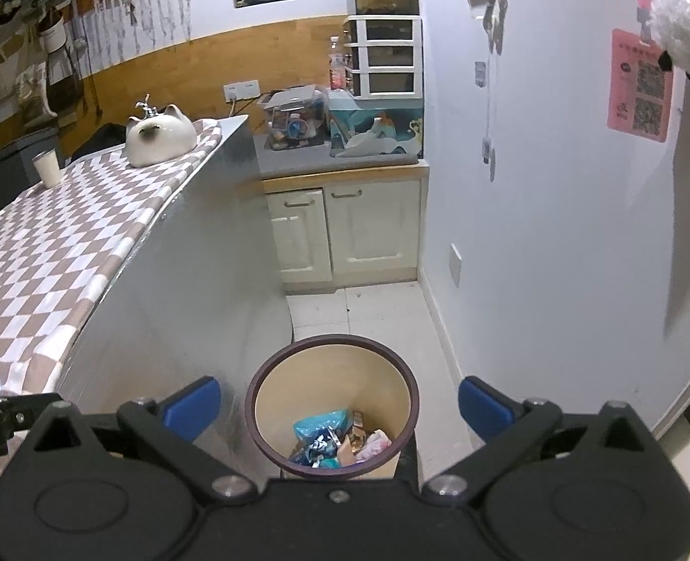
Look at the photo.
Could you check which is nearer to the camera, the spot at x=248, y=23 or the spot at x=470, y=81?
The spot at x=470, y=81.
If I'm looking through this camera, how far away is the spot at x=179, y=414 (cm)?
9.8 centimeters.
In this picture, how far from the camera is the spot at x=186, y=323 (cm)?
51.6 centimeters.
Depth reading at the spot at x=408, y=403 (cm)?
51.1 centimeters.
